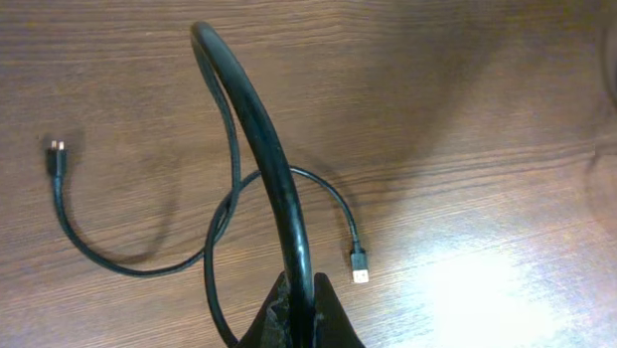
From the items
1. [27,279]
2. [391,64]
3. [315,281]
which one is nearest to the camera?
[315,281]

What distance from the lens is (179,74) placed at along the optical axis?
0.285 m

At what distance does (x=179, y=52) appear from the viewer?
0.286 meters

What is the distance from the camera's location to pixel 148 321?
10.47 inches

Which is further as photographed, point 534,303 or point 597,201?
point 597,201

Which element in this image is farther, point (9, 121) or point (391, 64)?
point (391, 64)

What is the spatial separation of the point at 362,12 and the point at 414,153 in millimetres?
155

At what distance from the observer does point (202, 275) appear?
278 millimetres

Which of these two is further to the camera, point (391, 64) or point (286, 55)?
point (391, 64)

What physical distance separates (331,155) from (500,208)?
0.202 meters

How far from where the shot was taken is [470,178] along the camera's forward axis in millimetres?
347

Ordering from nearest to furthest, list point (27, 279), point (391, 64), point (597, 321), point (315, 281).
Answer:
point (315, 281) < point (27, 279) < point (391, 64) < point (597, 321)

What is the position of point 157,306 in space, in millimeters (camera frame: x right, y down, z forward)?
(-126, 111, 268)

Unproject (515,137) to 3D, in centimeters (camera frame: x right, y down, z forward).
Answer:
(23.5, -4.1, 36.4)

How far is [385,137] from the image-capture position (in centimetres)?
32.7

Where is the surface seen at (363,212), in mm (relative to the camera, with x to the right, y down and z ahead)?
(53, 37, 316)

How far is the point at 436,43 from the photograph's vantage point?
1.142 ft

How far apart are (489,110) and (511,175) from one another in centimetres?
7.7

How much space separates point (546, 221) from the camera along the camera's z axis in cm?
36.6

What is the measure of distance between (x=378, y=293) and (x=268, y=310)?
27.0cm

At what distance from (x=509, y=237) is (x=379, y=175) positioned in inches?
6.66

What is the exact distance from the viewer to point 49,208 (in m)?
0.255

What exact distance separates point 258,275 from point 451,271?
199 mm
